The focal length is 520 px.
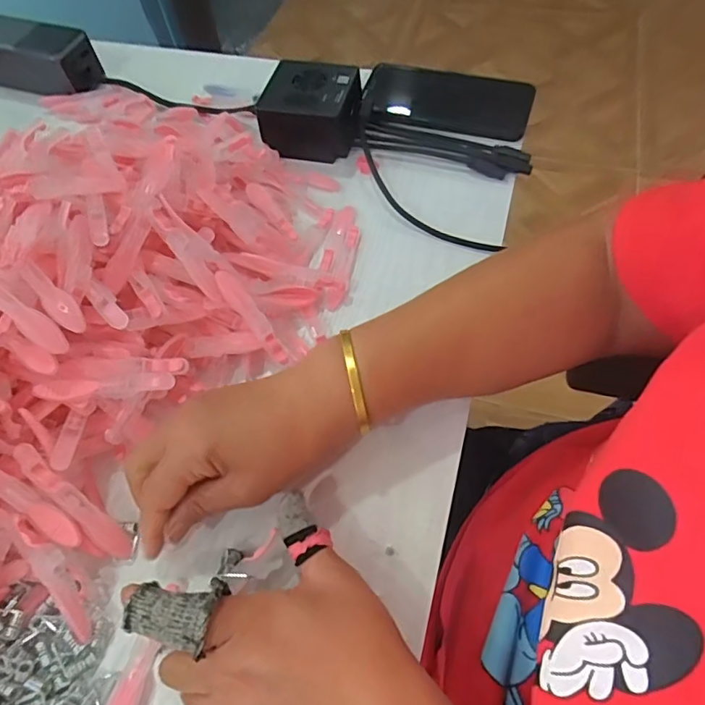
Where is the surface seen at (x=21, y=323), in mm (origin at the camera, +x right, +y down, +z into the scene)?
(-189, -17, 296)

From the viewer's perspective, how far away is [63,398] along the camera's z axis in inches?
12.21

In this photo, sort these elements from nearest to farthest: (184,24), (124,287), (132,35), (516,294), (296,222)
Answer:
(516,294)
(124,287)
(296,222)
(184,24)
(132,35)

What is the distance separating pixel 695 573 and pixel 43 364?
0.339 m

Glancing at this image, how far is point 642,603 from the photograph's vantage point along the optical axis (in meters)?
0.211

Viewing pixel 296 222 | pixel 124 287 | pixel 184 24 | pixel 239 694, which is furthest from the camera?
pixel 184 24

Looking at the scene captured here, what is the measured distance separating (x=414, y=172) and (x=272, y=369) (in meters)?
0.227

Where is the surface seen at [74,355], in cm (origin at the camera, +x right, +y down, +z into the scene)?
(-17.2, 0.2, 32.3)

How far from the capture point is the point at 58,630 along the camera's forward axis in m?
0.283

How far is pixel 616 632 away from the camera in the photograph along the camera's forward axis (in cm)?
21.1

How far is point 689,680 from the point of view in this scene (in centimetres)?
18.6

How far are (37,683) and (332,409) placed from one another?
0.209 meters

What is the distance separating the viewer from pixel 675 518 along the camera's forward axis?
0.212 meters

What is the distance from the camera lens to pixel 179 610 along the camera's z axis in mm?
230

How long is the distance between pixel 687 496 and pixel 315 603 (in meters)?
0.168

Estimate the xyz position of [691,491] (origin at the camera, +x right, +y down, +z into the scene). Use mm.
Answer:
(138, 57, 211)

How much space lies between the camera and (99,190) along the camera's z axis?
35.5cm

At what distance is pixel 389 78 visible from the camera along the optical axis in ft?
1.667

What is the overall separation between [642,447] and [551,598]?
0.081m

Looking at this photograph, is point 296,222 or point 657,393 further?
point 296,222

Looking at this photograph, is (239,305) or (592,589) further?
(239,305)

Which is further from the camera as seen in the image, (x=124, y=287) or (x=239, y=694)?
(x=124, y=287)

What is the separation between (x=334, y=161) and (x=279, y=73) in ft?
0.284
